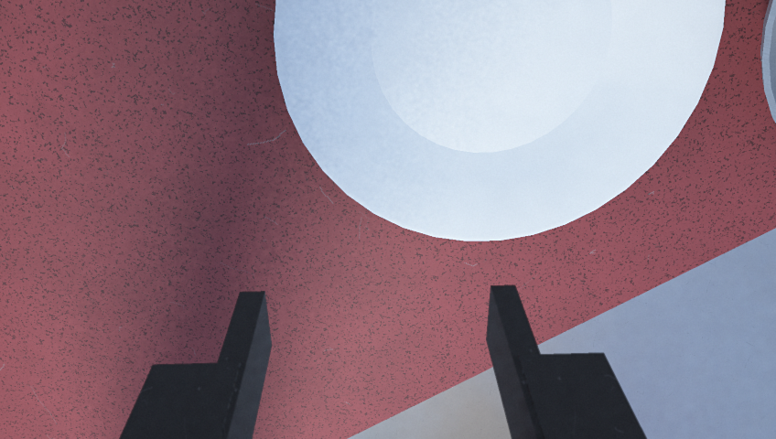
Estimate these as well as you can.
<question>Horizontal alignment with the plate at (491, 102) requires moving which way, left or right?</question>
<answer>right</answer>
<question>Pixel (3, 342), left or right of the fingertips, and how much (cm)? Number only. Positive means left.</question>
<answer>24.0</answer>
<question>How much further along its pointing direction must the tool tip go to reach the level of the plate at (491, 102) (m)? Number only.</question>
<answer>0.201</answer>
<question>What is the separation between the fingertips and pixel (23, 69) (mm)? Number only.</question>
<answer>271</answer>
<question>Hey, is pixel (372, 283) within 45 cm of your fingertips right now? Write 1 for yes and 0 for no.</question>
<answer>1</answer>
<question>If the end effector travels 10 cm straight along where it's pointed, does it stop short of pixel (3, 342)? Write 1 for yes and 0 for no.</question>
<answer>1</answer>
